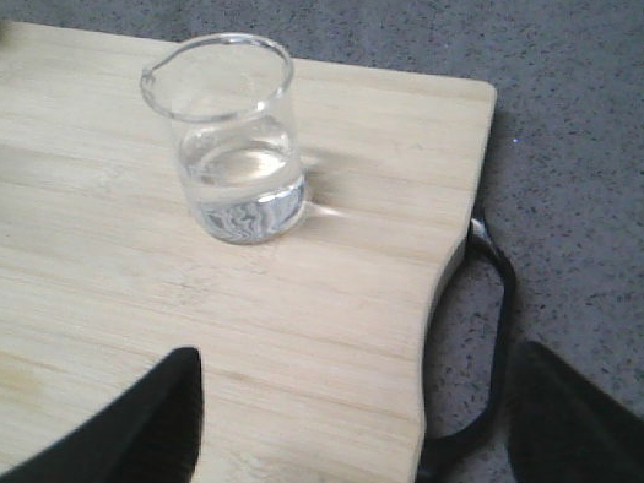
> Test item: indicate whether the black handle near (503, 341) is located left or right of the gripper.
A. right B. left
A.
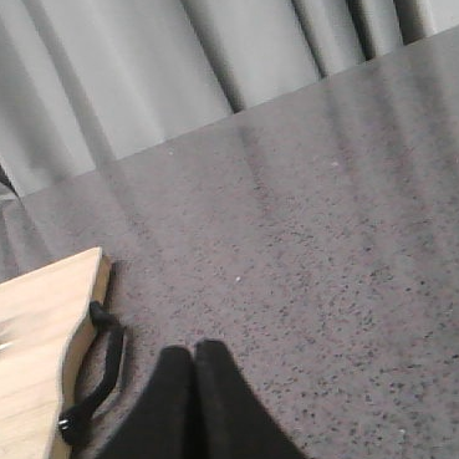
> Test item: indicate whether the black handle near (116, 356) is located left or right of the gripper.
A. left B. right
A.
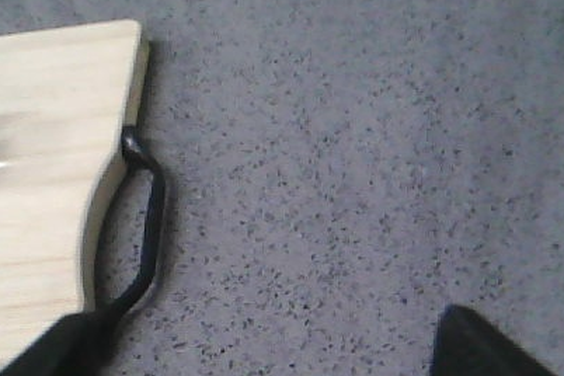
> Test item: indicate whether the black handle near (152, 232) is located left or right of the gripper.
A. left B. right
A.
